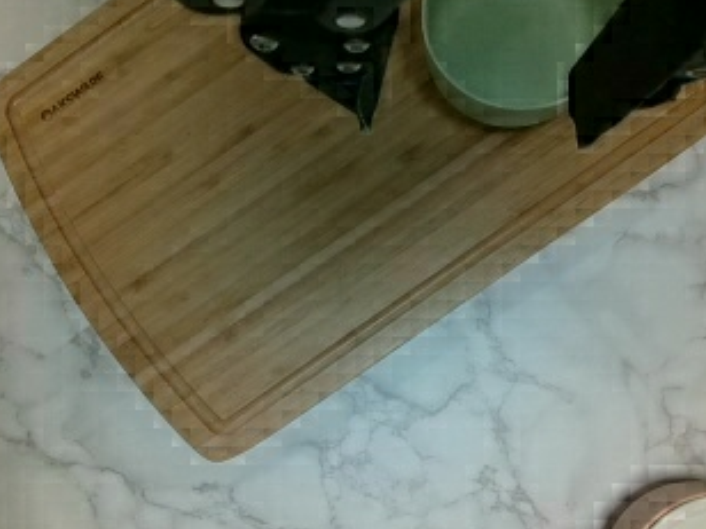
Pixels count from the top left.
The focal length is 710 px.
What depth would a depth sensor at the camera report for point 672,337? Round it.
0.44 m
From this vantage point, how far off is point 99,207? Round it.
0.46 m
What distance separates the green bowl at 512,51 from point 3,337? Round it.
0.37 m
